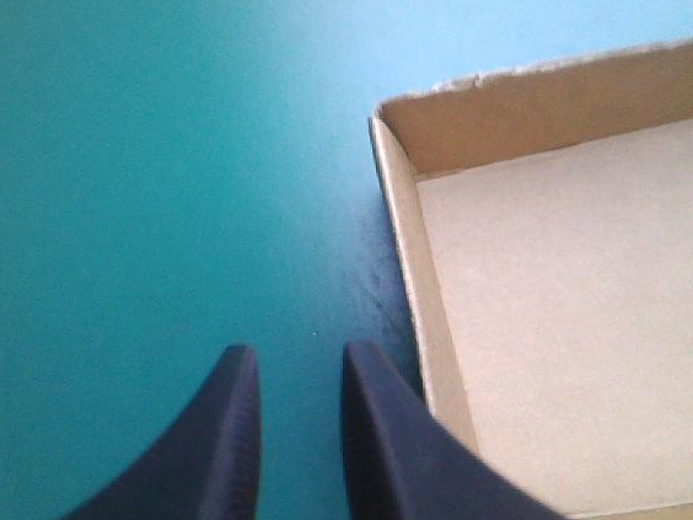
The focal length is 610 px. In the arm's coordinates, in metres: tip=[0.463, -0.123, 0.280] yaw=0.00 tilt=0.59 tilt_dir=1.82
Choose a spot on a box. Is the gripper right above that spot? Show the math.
Box: at (546, 309)
Going straight down, the gripper lands at: (365, 364)
Offset right in the picture ~ 0.091 m
Offset up in the picture ~ 0.025 m
Picture right, in the arm's axes = (cos(yaw), sin(yaw)) = (cos(0.00), sin(0.00)) = (1.000, 0.000)
Picture up, in the arm's axes = (-sin(yaw), cos(yaw)) = (0.000, 1.000)
Move = offset right * picture right + offset up * picture up = 0.091 * (1.000, 0.000) + 0.025 * (0.000, 1.000) = (0.091, 0.025) m
Target = tip + move = (0.463, -0.123) + (0.091, 0.025) = (0.554, -0.098) m
Length of the move = sqrt(0.091**2 + 0.025**2) = 0.094 m
Lined up (within 0.02 m)? 0.094 >= 0.02, so no
